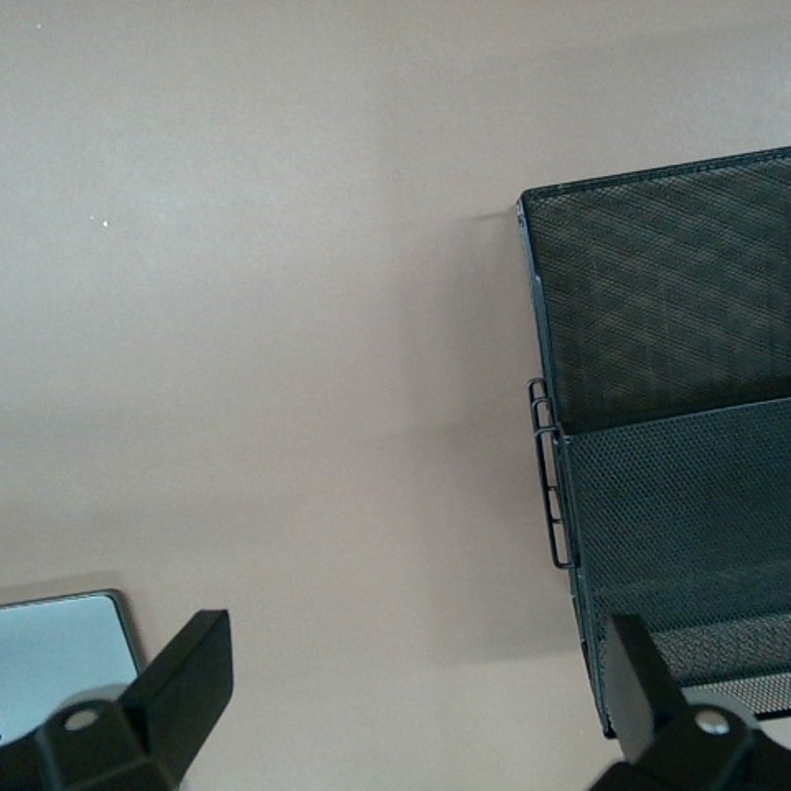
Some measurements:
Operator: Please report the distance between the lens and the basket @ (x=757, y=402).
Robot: 34.2 cm
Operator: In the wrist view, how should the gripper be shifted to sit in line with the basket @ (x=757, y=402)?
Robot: 16.9 cm to the right, 3.6 cm up
